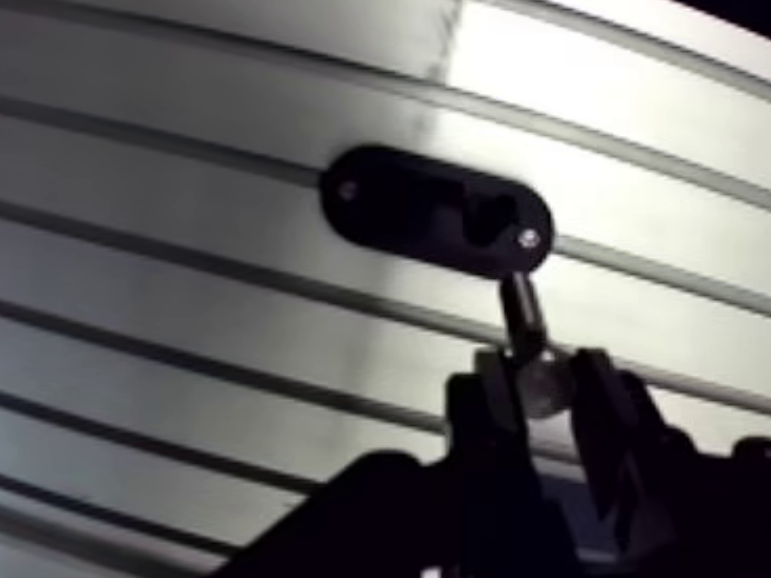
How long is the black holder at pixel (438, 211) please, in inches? ~4.2 inches
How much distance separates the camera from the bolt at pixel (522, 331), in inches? ~7.6 inches
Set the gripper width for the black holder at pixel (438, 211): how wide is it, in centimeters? ~4.5 centimeters
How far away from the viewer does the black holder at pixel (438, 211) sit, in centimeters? ~34.5 centimeters
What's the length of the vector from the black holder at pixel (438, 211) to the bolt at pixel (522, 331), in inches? ~6.3 inches
